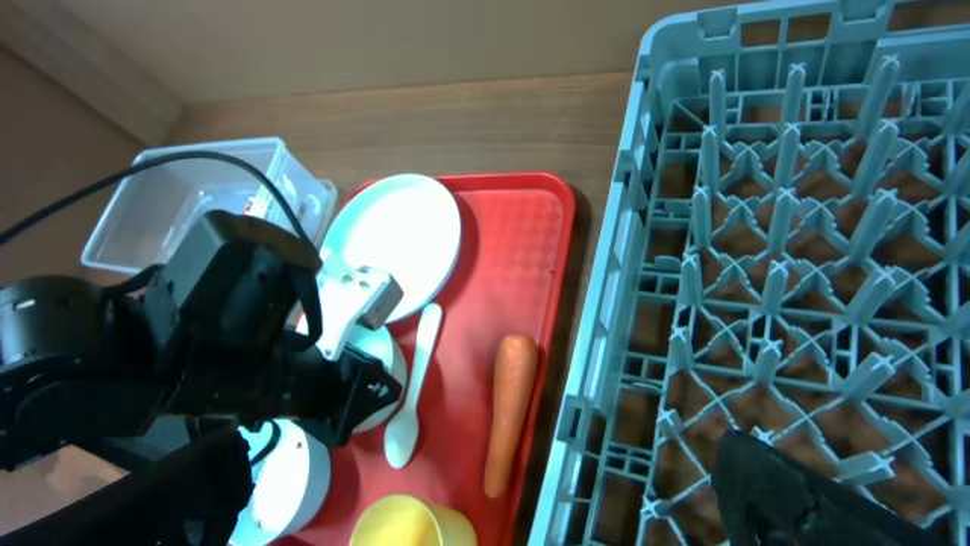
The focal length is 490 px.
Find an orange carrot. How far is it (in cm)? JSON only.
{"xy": [517, 361], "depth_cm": 40.7}
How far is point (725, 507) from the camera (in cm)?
9.2
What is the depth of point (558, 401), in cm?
40.9
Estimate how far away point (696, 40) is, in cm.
41.0
